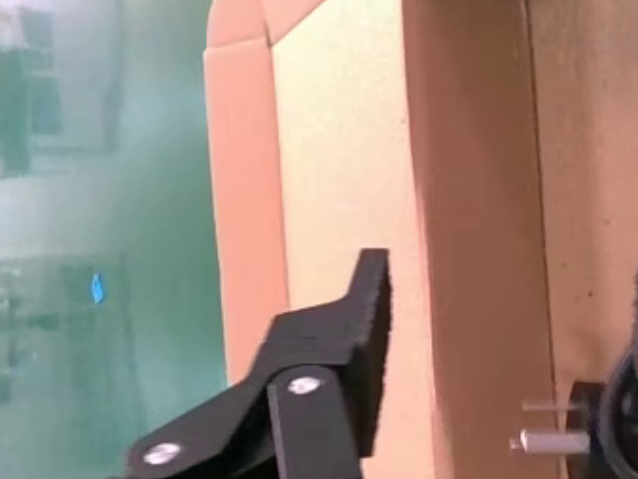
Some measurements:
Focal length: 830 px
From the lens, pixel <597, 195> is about 26.4 cm away.
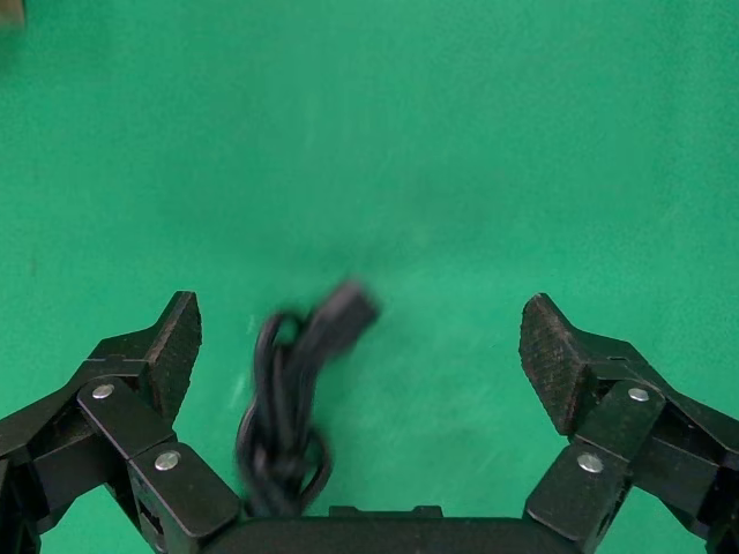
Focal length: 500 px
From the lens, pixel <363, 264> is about 23.6 cm away.
